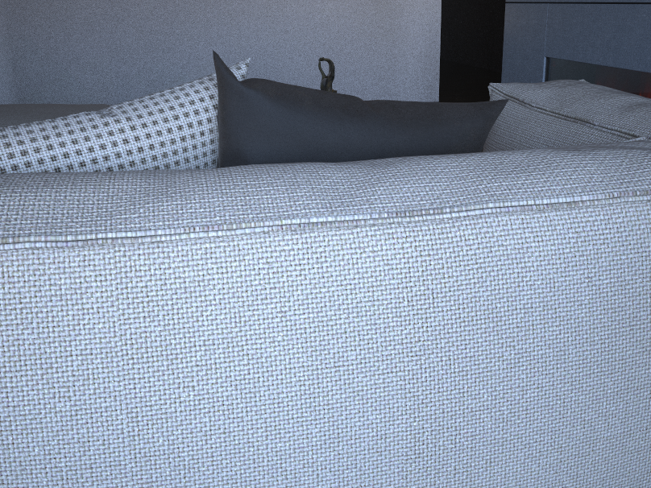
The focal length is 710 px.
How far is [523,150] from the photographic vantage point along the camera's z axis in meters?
0.91

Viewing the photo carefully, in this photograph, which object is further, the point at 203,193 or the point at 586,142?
the point at 586,142

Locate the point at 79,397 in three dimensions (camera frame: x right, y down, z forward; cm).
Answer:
(-24, 15, 71)

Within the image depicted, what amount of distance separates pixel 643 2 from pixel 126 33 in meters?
3.98

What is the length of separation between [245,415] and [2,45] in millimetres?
5406

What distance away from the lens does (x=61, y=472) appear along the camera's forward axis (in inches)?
28.5

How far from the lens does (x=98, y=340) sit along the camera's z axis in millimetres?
711

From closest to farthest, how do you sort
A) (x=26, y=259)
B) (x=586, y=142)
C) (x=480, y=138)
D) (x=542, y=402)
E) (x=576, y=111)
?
(x=26, y=259)
(x=542, y=402)
(x=480, y=138)
(x=586, y=142)
(x=576, y=111)

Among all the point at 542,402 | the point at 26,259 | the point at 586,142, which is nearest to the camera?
the point at 26,259

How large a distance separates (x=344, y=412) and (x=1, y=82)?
17.9 ft

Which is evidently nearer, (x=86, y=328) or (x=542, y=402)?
(x=86, y=328)

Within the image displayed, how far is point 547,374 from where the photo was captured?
0.80m

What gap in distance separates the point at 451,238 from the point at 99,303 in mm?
368

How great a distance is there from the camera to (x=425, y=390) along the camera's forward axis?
0.78 meters

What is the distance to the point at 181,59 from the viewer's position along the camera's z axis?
5.60m

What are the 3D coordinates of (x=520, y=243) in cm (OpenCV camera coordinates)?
(22, 0, 78)

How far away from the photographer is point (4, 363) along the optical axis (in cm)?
70

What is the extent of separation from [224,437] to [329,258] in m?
0.21

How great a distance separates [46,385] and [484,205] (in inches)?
19.1

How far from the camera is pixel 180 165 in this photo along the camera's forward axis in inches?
40.9

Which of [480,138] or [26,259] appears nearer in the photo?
[26,259]

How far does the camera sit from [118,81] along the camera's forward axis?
5.57 m

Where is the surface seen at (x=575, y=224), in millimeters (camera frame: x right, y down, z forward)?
(281, -22, 794)
